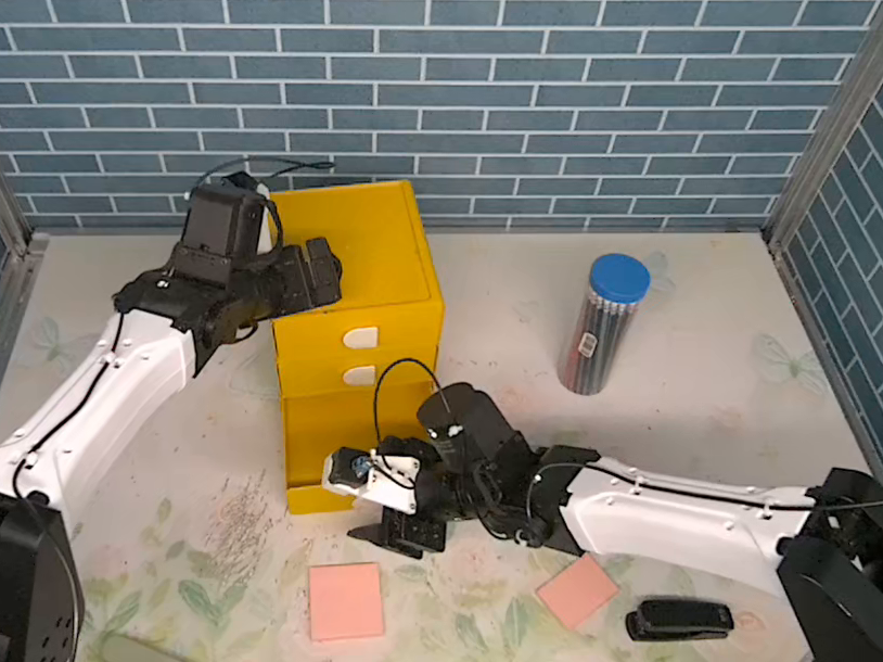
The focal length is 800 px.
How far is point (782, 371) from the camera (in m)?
1.078
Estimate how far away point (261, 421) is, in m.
1.026
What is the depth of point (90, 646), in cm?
84.6
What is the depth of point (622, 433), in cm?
100.5
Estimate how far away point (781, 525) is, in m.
0.500
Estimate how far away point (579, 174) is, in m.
1.184
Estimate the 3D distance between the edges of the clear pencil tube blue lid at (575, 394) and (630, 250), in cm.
20.9
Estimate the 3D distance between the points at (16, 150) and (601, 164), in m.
0.850
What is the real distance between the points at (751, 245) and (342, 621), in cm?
86.2
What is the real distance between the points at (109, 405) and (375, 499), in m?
0.303
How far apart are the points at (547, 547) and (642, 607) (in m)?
0.265
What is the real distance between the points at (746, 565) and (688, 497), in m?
0.060
